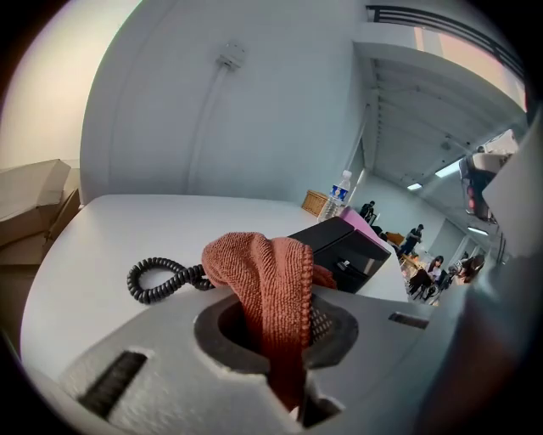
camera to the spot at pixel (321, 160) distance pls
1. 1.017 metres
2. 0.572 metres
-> 1
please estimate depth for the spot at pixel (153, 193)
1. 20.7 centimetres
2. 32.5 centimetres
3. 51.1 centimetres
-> 2
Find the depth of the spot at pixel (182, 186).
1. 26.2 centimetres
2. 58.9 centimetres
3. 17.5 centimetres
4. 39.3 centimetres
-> 4
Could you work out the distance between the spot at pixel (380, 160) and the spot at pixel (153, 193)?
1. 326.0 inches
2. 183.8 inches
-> 2
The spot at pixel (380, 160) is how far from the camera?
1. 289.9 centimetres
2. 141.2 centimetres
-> 1
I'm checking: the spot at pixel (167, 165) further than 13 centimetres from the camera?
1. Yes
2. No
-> 1
